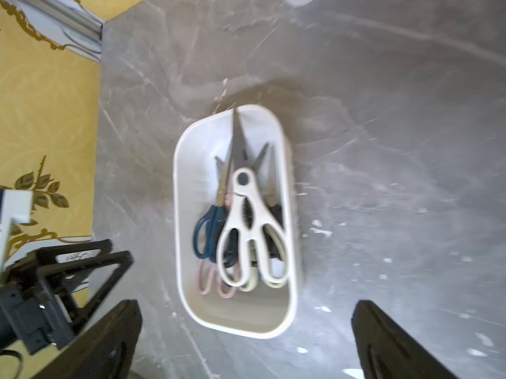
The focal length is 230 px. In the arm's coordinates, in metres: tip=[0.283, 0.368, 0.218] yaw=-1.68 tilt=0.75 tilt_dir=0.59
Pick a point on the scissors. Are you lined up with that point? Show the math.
Scissors: pixel (251, 238)
Going straight down, the gripper lands at: (332, 241)
Gap right in the image ≈ -0.081 m
Gap up in the image ≈ 0.002 m
Image right, in the arm's axes = (cos(yaw), sin(yaw)) = (cos(-1.68), sin(-1.68)) = (-0.109, -0.994)
Image up, in the arm's axes = (-sin(yaw), cos(yaw)) = (0.994, -0.109)
Move = gap right × image right + gap up × image up = -0.081 × (-0.109, -0.994) + 0.002 × (0.994, -0.109) = (0.011, 0.080) m
Target = tip + move = (0.283, 0.368) + (0.011, 0.080) = (0.294, 0.448) m
Length of the move = √(0.011² + 0.080²) = 0.081 m
Lined up (within 0.02 m)? 0.081 ≥ 0.02, so no
